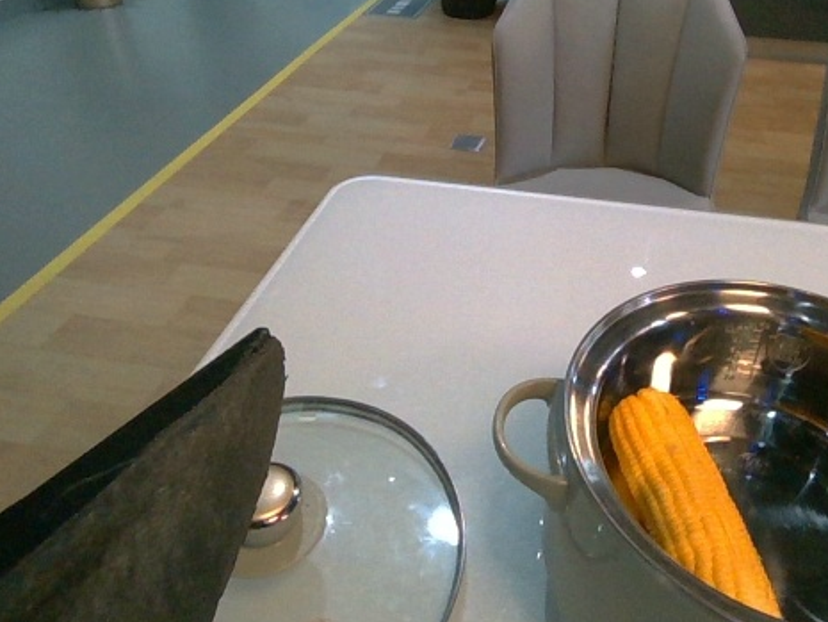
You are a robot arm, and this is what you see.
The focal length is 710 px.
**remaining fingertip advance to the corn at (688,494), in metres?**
0.167 metres

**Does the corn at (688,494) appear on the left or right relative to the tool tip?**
right

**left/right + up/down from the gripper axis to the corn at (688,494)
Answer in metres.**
right: 0.086 metres / down: 0.244 metres

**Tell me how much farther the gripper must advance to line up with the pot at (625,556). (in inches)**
4.8 inches

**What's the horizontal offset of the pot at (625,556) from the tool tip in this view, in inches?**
right: 1.8 inches

